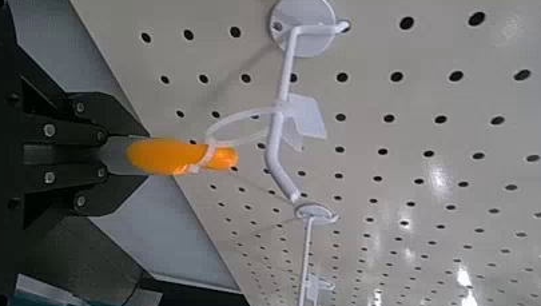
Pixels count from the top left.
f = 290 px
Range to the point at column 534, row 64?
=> It's roughly 139 millimetres from the lens.
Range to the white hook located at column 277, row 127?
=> It's roughly 100 millimetres from the lens.
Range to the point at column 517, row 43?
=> It's roughly 134 millimetres from the lens.
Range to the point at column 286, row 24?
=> It's roughly 147 millimetres from the lens.
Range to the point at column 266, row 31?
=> It's roughly 154 millimetres from the lens.
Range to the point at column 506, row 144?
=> It's roughly 174 millimetres from the lens.
